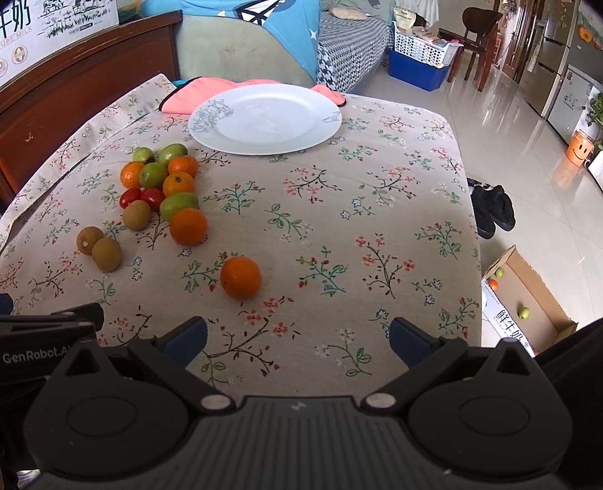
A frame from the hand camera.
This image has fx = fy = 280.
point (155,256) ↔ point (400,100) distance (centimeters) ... 150.4
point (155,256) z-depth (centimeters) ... 21.8
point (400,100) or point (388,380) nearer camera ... point (388,380)
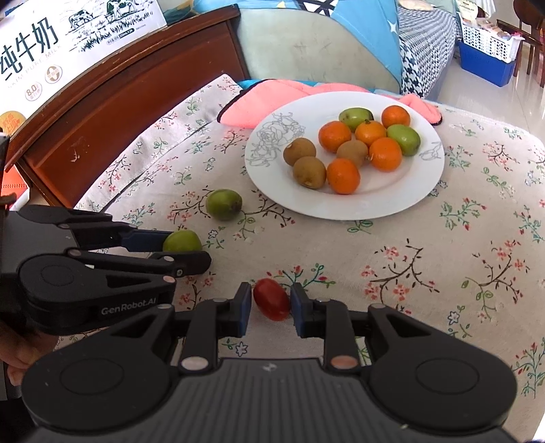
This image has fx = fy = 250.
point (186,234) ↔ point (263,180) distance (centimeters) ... 8.5
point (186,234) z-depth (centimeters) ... 19.7
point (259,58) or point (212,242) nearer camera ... point (212,242)
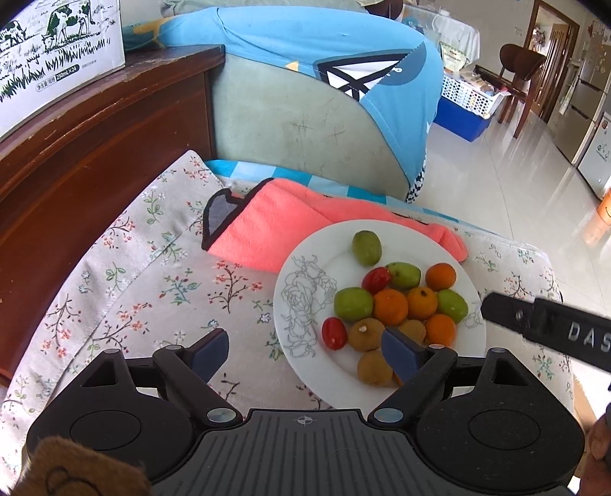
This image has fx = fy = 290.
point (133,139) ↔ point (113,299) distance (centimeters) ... 17.5
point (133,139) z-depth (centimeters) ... 25.2
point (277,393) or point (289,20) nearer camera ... point (277,393)
